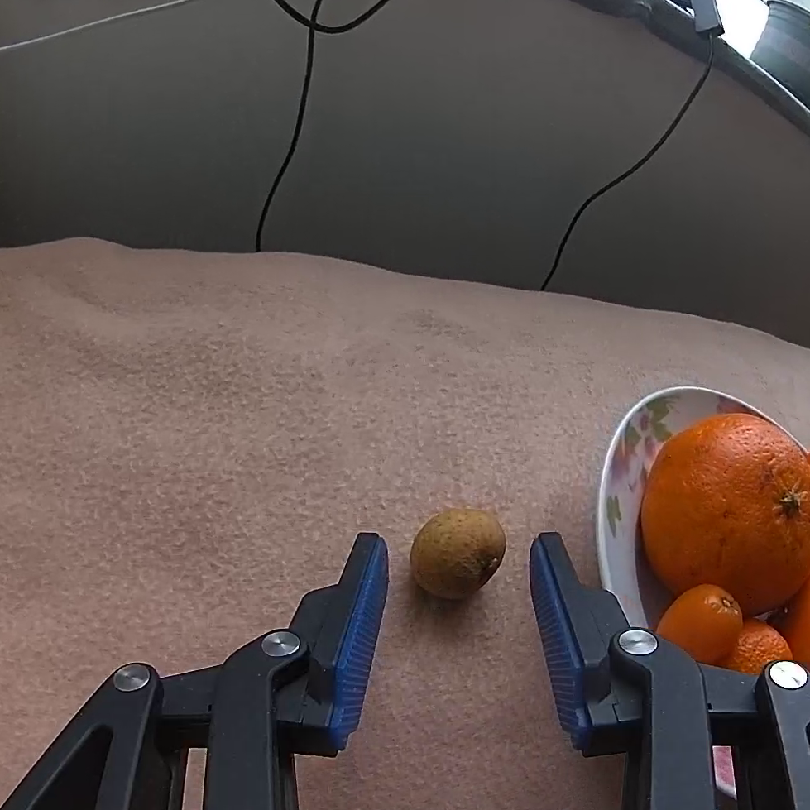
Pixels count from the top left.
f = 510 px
What would you say the width of the kiwi at pixel [457, 553] is?
A) 1.0 in
B) 0.6 in
A)
Any idea how far the plate at pixel [614, 478] is from the kiwi at pixel [457, 553]?
A) 1.2 in
B) 0.3 in
C) 0.6 in
D) 2.3 in
D)
Compute the depth of the plate at pixel [614, 478] in camera coordinates.
A) 12.5 in
B) 6.3 in
C) 3.1 in
D) 25.0 in
B)
